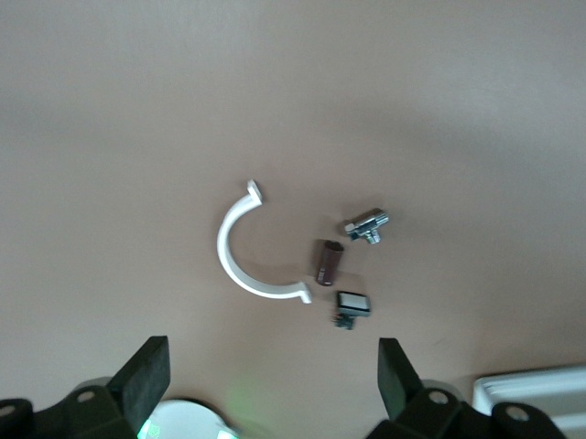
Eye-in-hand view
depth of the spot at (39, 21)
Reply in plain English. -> From where the picture was taken, the spot at (39, 21) is about 39.1 cm away.
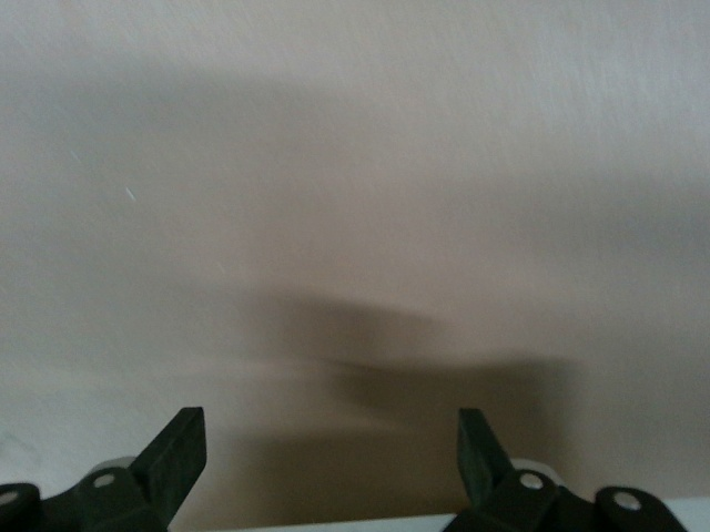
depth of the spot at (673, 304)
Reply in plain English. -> From where the picture was taken, the spot at (673, 304) is about 18.1 cm away.
